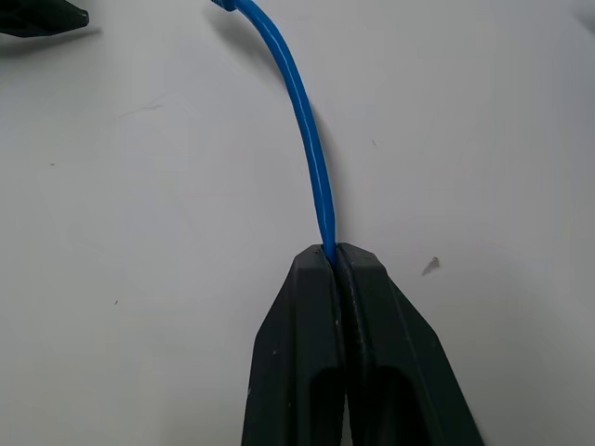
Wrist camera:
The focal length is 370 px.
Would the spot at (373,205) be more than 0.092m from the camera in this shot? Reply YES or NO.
YES
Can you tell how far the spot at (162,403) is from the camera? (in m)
0.093
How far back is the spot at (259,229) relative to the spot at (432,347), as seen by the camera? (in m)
0.053
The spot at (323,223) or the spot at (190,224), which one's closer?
spot at (323,223)
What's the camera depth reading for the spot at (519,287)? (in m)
0.103
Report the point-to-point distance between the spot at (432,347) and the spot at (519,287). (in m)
0.056
